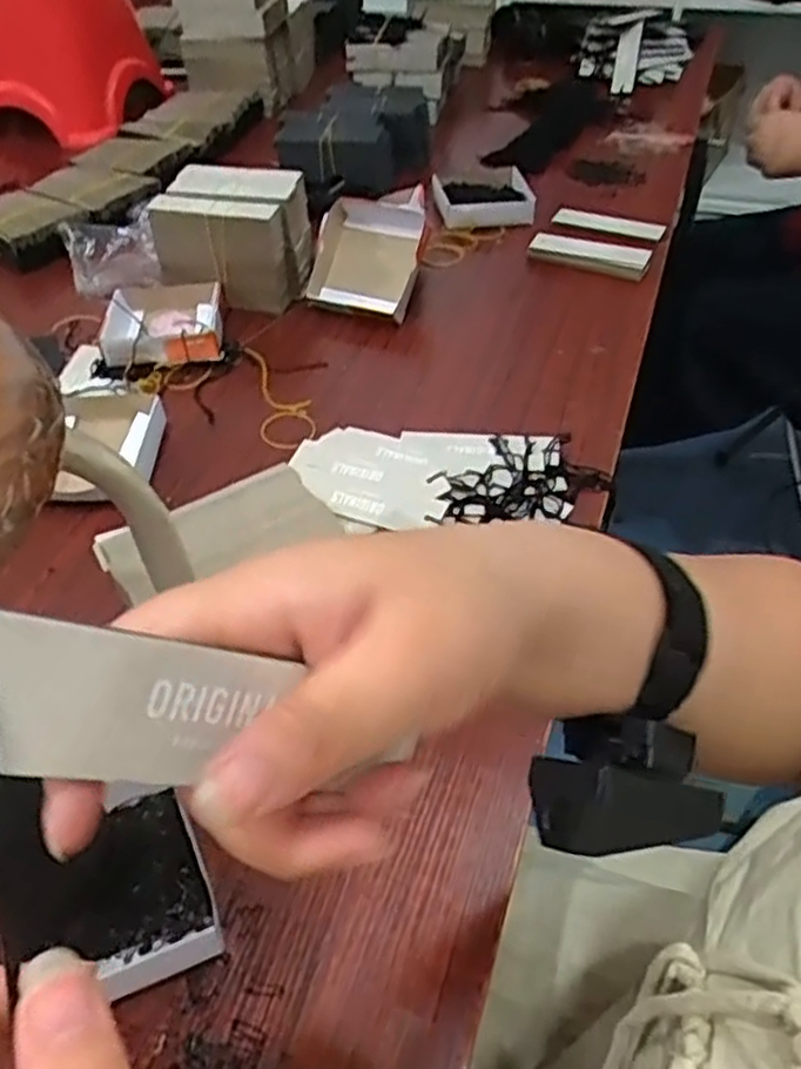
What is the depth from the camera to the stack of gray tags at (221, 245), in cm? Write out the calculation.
Opposite edges: (153, 239), (312, 240)
True size across the view: about 16.8 cm
Size in pixels = sqrt((312 - 153)^2 + (240 - 239)^2) = 159 px
Focal length: about 830 px
Distance = focal length * true size / size in pixels = 830 * 16.8 / 159 = 87.7 cm
